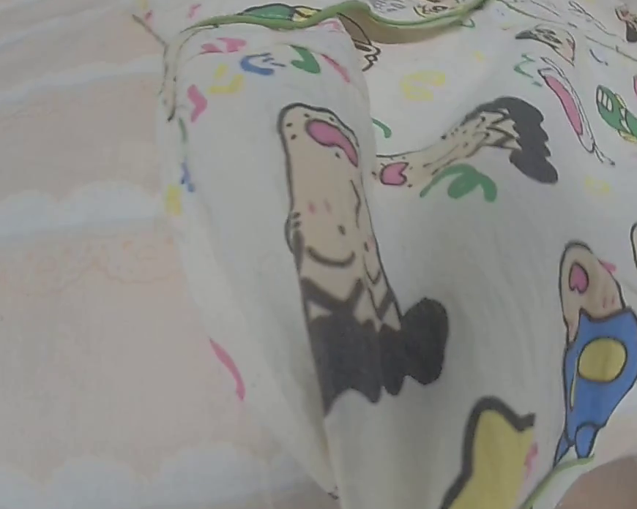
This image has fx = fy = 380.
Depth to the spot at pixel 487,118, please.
11.5 centimeters
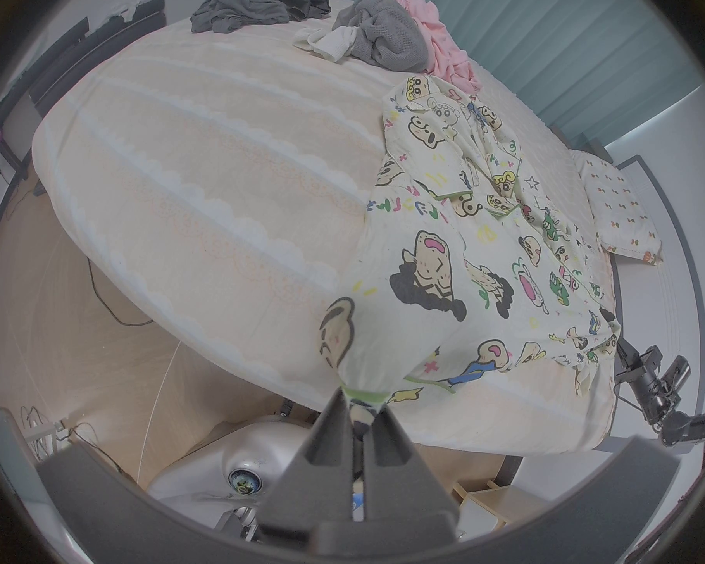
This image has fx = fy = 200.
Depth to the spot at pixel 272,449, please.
23.7 centimeters
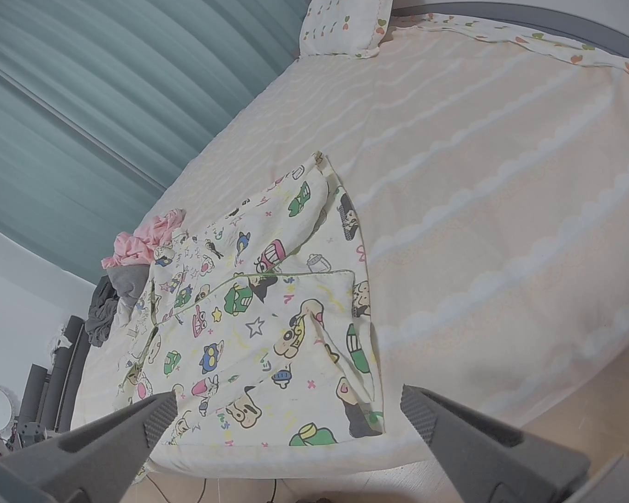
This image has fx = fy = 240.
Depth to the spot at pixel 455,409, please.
6.3 centimeters
